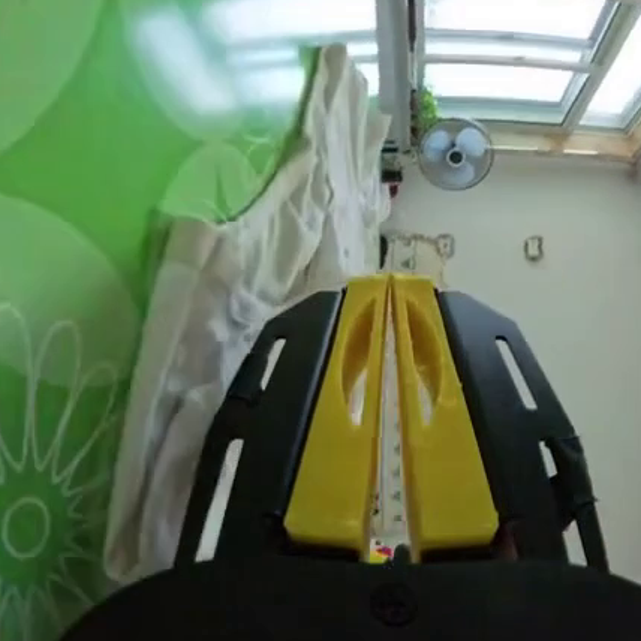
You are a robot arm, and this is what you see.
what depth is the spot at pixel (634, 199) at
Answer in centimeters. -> The spot at pixel (634, 199) sits about 242.2 cm away.
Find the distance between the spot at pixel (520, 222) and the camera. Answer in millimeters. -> 2565 mm.
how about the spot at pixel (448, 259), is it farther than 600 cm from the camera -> nope
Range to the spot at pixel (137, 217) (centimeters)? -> The camera is 8.9 cm from the spot at pixel (137, 217).
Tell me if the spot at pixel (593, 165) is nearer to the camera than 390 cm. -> yep
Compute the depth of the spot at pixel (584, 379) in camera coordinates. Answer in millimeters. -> It's 2374 mm away.
